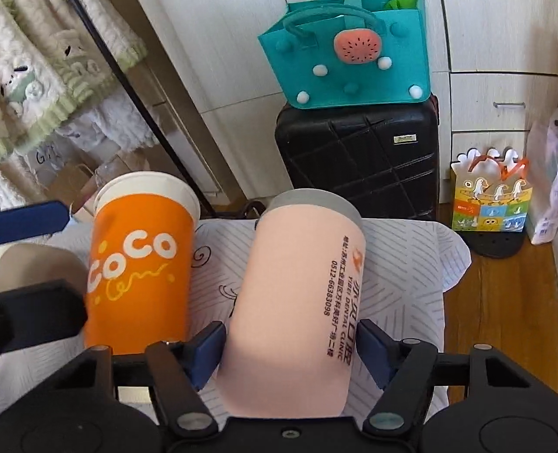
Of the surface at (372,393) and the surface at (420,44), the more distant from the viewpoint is the surface at (420,44).
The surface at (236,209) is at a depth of 1.309m.
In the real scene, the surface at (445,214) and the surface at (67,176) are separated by 1.553m, point to point.
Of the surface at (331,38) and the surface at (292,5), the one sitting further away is the surface at (292,5).
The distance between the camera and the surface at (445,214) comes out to 0.956m.
